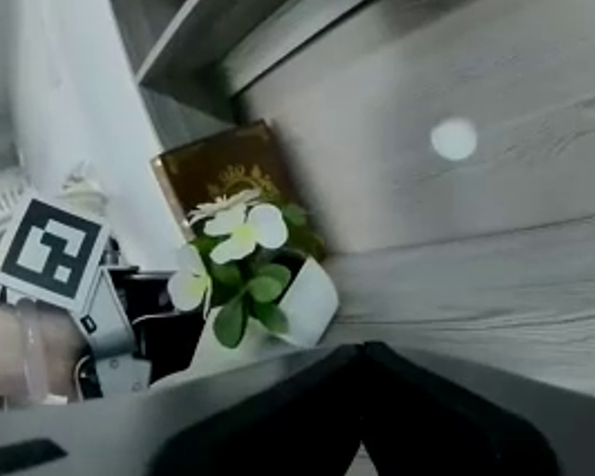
pixel 296,70 camera depth (cm): 39
front-most of pixel 148,374, pixel 535,329: pixel 535,329
camera-to-pixel 405,282 distance (cm): 32
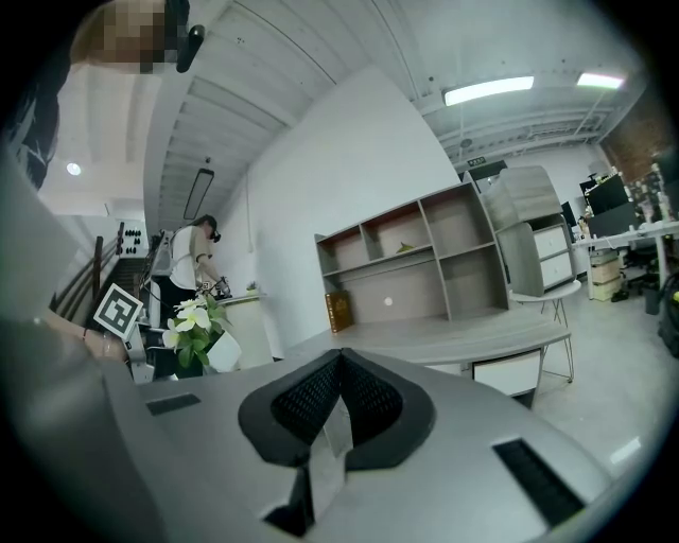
pixel 300,269 camera depth (cm): 124
front-most of the flowers at 194,318, pixel 477,247: flowers at 194,318
camera-to-pixel 250,209 distance (cm): 170
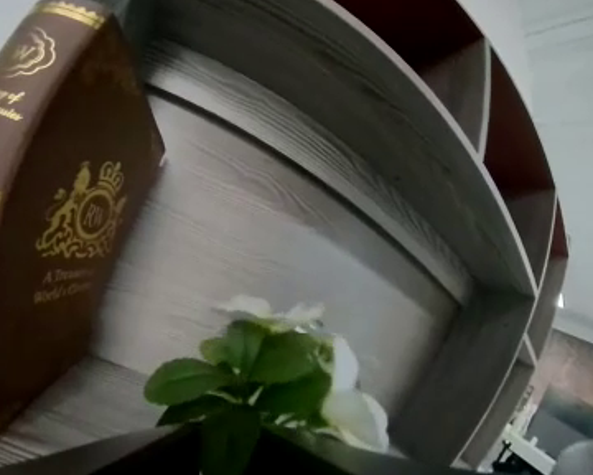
the book at 30,216 camera depth (cm): 7
front-most of pixel 137,164, pixel 175,195: pixel 137,164
camera-to-pixel 406,266 distance (cm): 37
